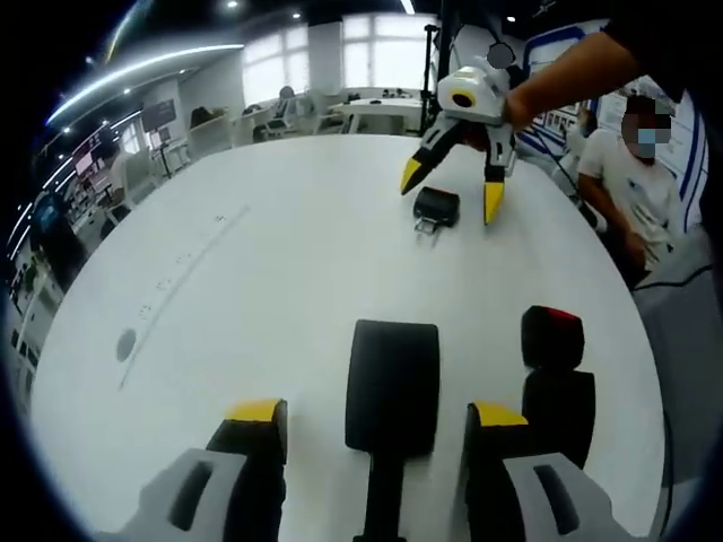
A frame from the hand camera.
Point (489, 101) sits 178 millimeters from the camera.
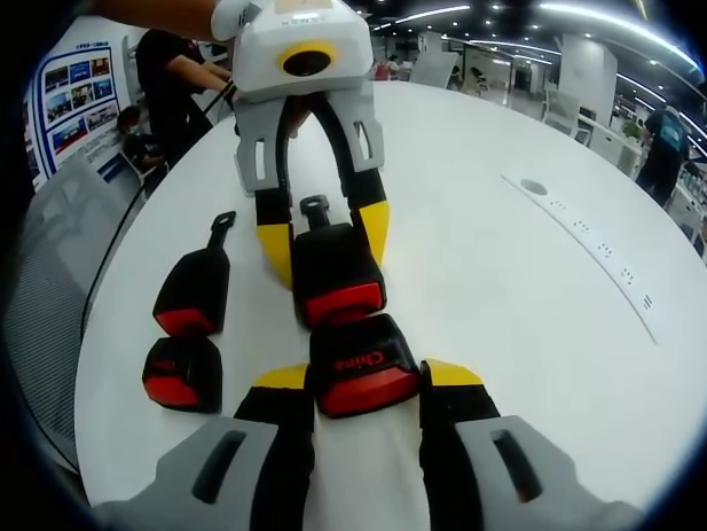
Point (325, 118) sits 138 millimeters from the camera.
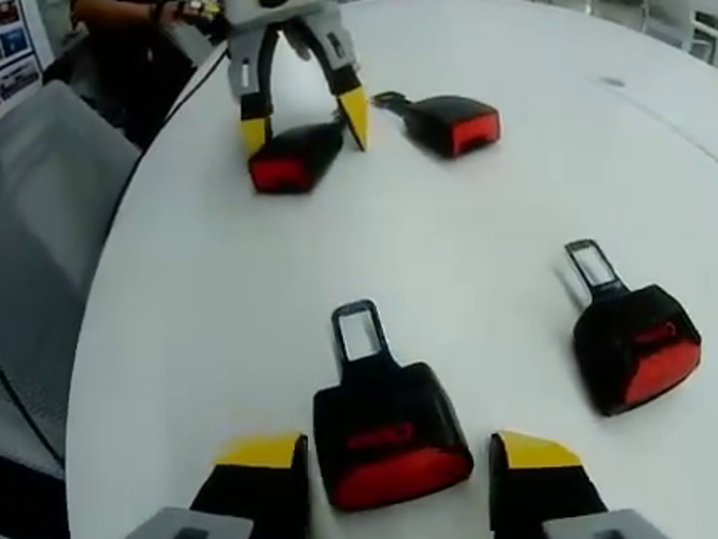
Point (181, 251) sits 233 millimeters from the camera.
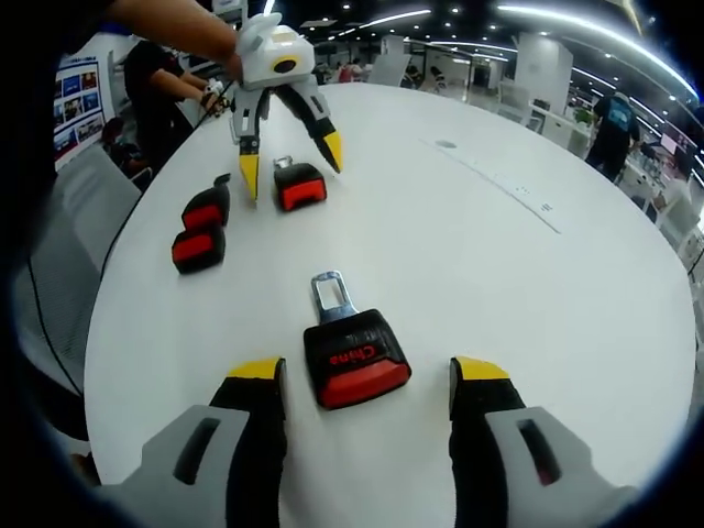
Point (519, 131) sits 551 millimeters from the camera.
